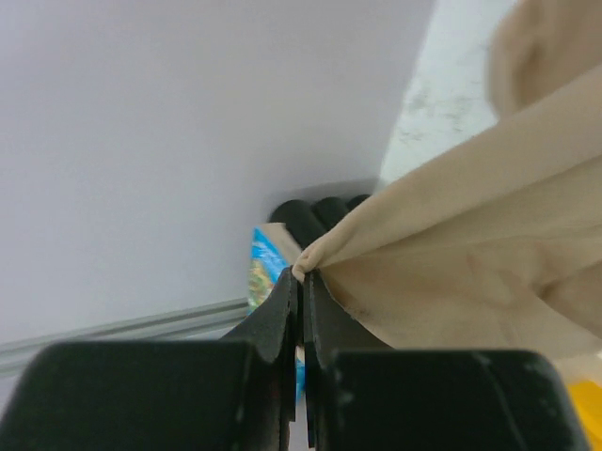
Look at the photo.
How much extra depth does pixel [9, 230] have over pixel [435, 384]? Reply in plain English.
Behind pixel [435, 384], at a greater camera distance, sits pixel [9, 230], by 33.6 cm.

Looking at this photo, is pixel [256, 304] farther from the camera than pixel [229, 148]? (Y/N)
Y

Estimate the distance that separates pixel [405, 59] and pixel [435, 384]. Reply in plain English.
Measured in 3D, the distance from pixel [405, 59] to pixel [435, 384] is 51.2 cm.

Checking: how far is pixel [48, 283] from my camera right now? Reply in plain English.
The estimated depth of pixel [48, 283] from the camera is 41.9 cm.

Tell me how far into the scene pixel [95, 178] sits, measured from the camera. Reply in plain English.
From the lens, pixel [95, 178] is about 37.3 cm away.

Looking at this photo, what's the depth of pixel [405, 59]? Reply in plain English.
From where the picture was taken, pixel [405, 59] is about 47.4 cm away.

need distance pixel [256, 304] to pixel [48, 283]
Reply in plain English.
The direct distance between pixel [256, 304] and pixel [48, 283] works out to 24.7 cm.

